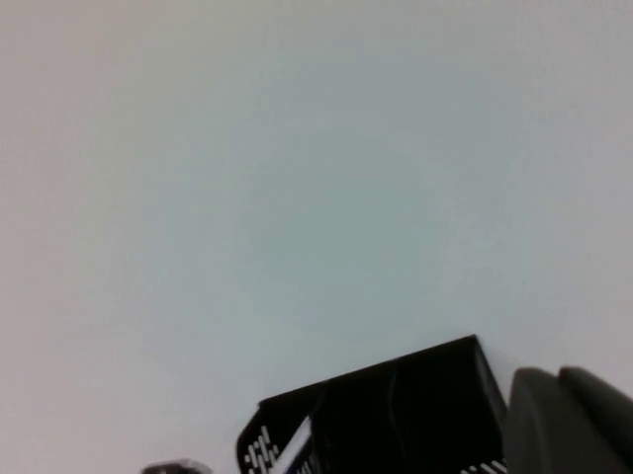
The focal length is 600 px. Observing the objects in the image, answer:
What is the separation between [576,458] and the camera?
82 mm

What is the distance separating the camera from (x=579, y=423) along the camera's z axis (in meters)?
0.092

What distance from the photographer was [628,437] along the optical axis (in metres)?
0.090

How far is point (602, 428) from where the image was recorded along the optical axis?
9.2 centimetres

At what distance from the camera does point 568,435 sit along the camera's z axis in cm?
8.8

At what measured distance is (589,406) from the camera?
0.320ft
